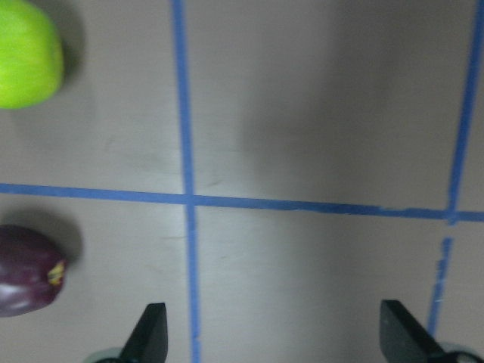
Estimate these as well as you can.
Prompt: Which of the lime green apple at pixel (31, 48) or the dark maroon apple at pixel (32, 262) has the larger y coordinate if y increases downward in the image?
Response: the dark maroon apple

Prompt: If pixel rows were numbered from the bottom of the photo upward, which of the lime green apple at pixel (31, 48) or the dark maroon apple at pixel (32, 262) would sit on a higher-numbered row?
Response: the lime green apple

